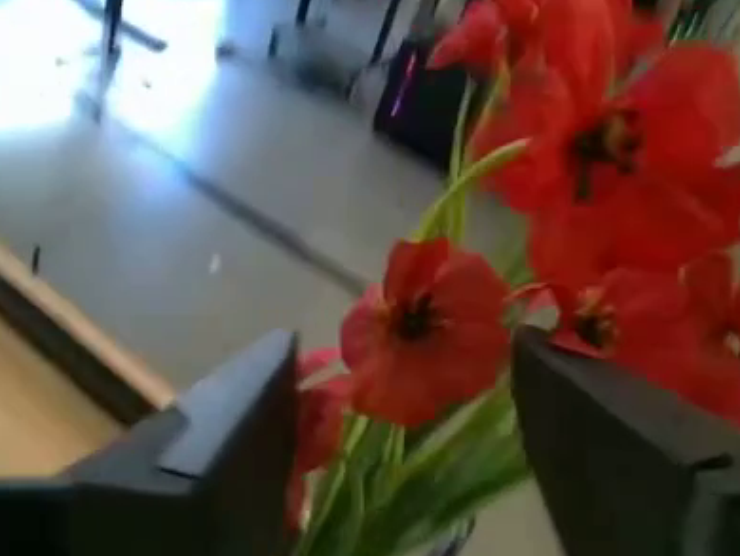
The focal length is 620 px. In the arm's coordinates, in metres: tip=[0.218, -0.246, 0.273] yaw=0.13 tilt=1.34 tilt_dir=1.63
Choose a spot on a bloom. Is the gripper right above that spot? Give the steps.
Bloom: pixel (422, 331)
Spot straight below the gripper: (416, 352)
Offset right in the image ~ 0.000 m
Offset up in the image ~ 0.003 m
Image right, in the arm's axes = (cos(yaw), sin(yaw)) = (cos(0.13), sin(0.13)) = (0.992, 0.130)
Image up, in the arm's axes = (-sin(yaw), cos(yaw)) = (-0.130, 0.992)
Move = offset right * image right + offset up * image up = 0.000 * (0.992, 0.130) + 0.003 * (-0.130, 0.992) = (0.000, 0.003) m
Goal = tip + move = (0.218, -0.246) + (0.000, 0.003) = (0.218, -0.243) m
Length of the move = sqrt(0.000**2 + 0.003**2) = 0.003 m
Lined up (within 0.02 m)? 0.003 < 0.02, so yes
